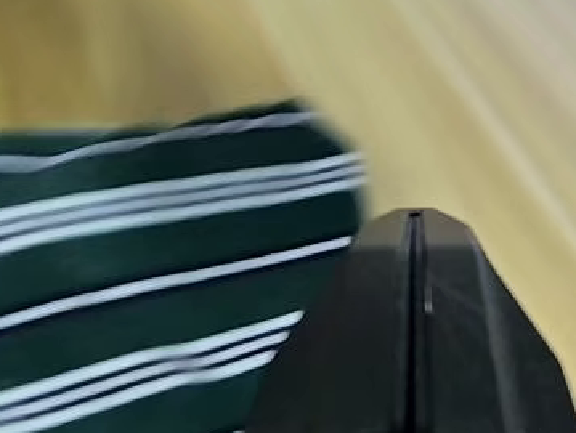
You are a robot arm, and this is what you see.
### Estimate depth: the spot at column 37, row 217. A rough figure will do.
Roughly 16cm from the viewpoint.

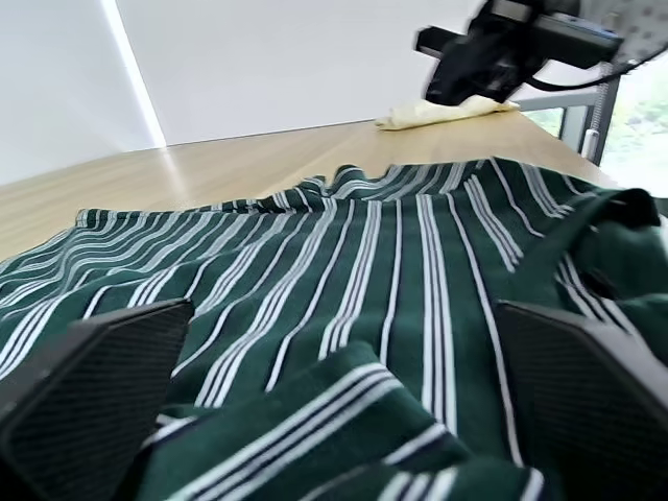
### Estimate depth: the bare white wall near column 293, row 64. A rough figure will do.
Roughly 75cm from the viewpoint.

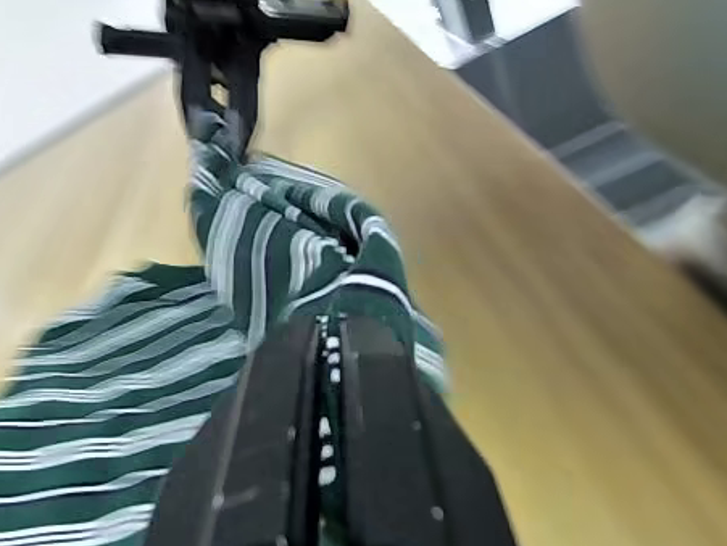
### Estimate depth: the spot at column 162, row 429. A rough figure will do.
Roughly 20cm from the viewpoint.

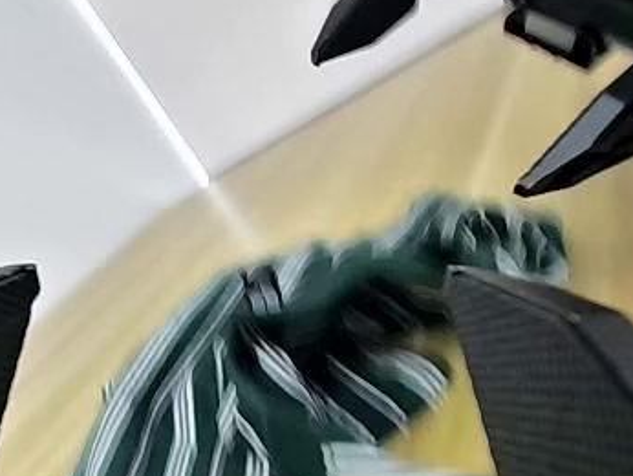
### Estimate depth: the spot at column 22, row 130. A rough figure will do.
Roughly 80cm from the viewpoint.

